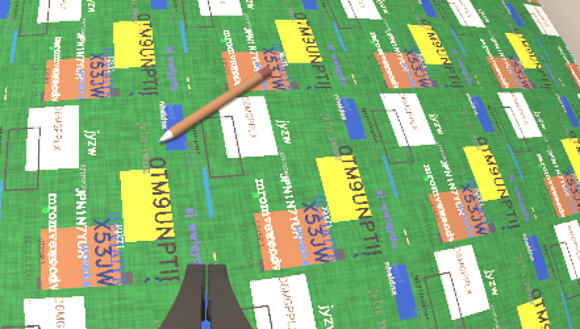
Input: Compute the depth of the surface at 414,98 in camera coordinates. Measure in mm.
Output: roughly 475 millimetres
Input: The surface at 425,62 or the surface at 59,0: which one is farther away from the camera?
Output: the surface at 425,62
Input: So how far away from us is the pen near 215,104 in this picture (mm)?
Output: roughly 396 millimetres
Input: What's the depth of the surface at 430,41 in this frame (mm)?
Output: roughly 527 millimetres
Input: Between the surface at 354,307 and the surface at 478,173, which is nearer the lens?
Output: the surface at 354,307
